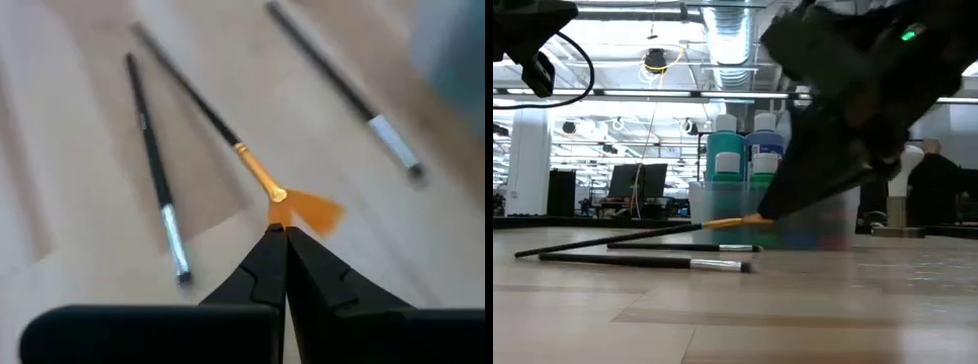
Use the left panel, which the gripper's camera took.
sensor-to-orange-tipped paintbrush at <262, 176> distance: 15.8 cm
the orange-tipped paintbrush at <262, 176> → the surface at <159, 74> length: 8.9 cm
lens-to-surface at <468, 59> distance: 14.4 cm
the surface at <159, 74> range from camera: 19.2 cm
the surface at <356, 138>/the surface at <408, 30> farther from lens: The surface at <408, 30>
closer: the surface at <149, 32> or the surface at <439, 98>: The surface at <439, 98>
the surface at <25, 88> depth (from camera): 19.8 cm
